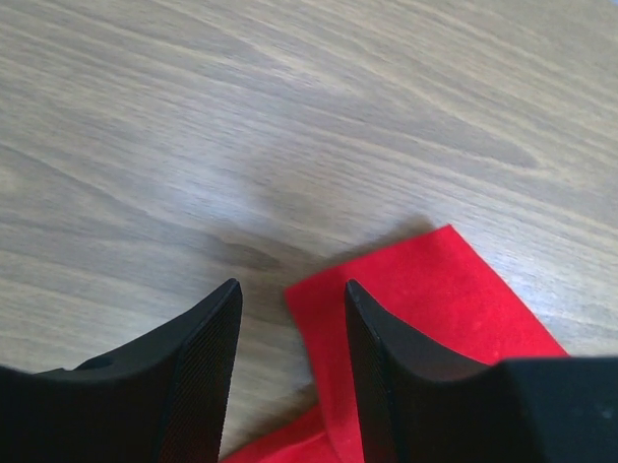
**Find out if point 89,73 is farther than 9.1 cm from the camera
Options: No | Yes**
Yes

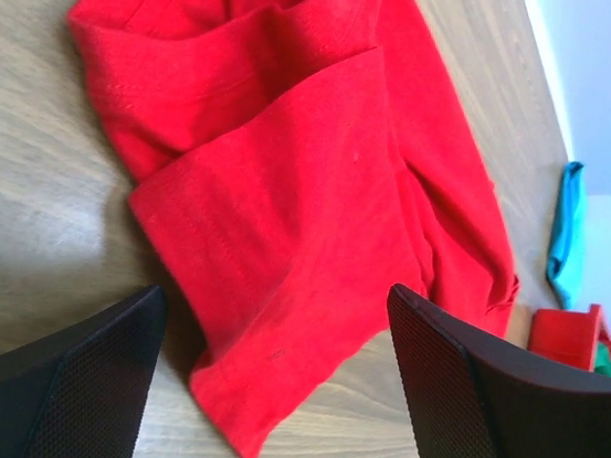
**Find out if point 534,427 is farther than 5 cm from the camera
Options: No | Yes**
Yes

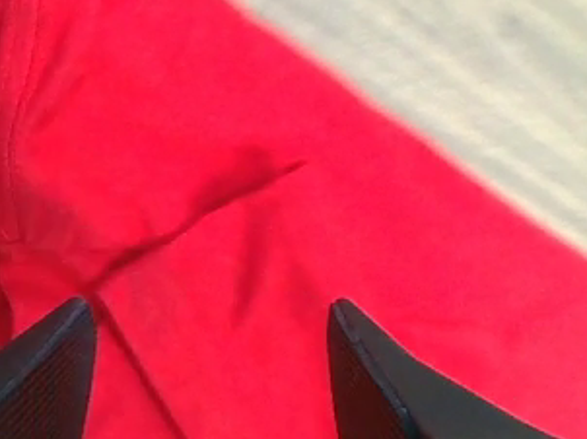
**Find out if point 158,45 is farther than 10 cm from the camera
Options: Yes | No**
Yes

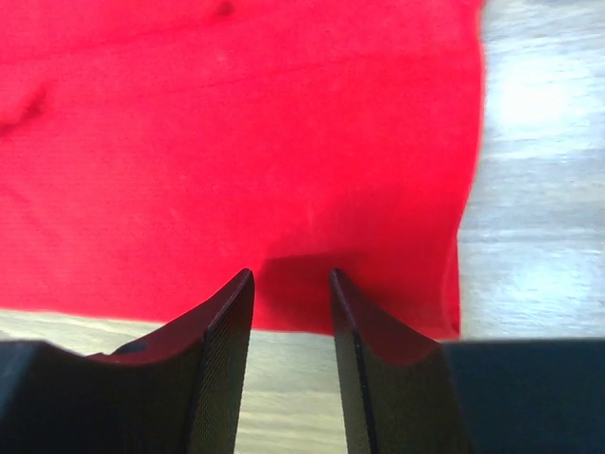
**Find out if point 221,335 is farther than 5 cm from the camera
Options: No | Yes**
Yes

